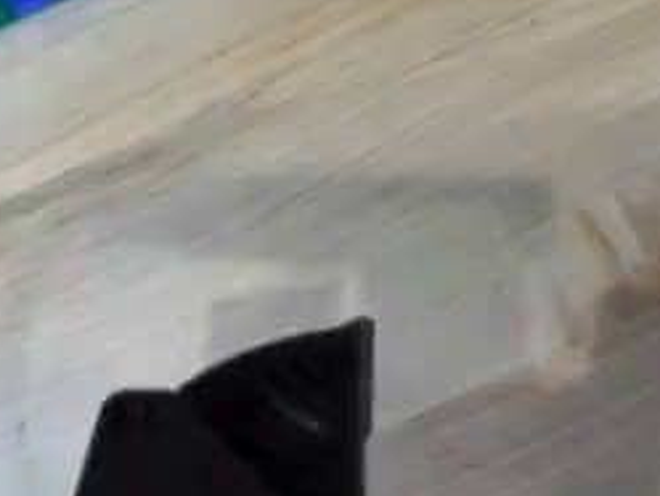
| dist the surface at (420, 14) to the surface at (560, 399) | 6 inches. |
| measured depth of the surface at (80, 152) | 14 inches. |
| the surface at (547, 27) distance from lens | 14 inches. |
| camera depth of the surface at (560, 399) | 14 inches. |
| real distance the surface at (80, 152) to the surface at (573, 311) | 8 inches. |
| camera range to the surface at (417, 423) | 14 inches. |
